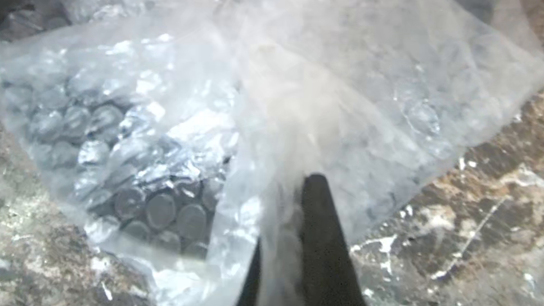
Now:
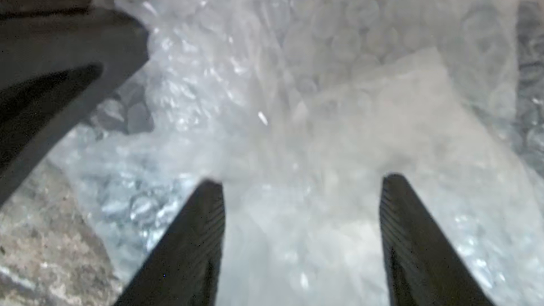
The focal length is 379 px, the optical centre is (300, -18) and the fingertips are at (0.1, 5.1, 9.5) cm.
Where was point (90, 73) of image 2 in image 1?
out of view
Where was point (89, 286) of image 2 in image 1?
[65, 252]
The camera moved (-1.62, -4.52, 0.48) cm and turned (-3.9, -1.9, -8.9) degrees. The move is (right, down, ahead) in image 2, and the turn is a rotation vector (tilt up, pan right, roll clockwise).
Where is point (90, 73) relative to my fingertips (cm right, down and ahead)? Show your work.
Match in image 1: out of view, so can't triangulate
Depth: about 10.2 cm
Right of the camera: about -5.6 cm
Down from the camera: about 2.3 cm
From the fingertips = (right, down, depth) - fingertips = (-5.6, 2.3, 10.2) - (0.1, 5.1, 9.5) = (-5.7, -2.8, 0.7) cm
Would the fingertips close on that exact spot? no
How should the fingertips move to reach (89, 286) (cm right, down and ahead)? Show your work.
Match in image 1: (65, 252)
Lens distortion: small
Without the rotation = (65, 252) rotated by (3.9, 1.9, 8.9) degrees = (57, 174)
Disparity in y = 174 - 286 = -112 px
Pixels from centre = 174 - (-18) = 192 px
Depth = (focal length * move down - pixels from centre * move ahead) / disparity = (379 * (-4.52) - 192 * 0.48) / (-112) = (-1713.08 - 92.16) / (-112) = -1805.24 / (-112) = 16.1 cm
Right of the camera: about -9.0 cm
Down from the camera: about 12.1 cm
From the fingertips = (right, down, depth) - fingertips = (-9.0, 12.1, 16.1) - (0.1, 5.1, 9.5) = (-9.1, 7.0, 6.6) cm
Would the fingertips close on that exact spot? no
